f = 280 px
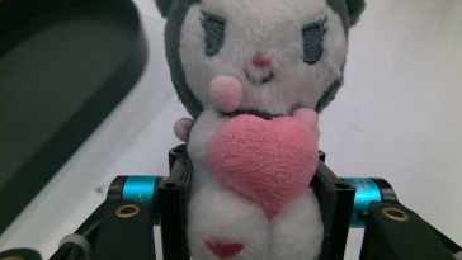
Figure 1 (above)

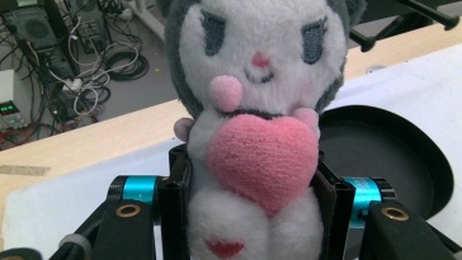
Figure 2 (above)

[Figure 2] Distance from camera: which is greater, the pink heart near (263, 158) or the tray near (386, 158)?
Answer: the tray
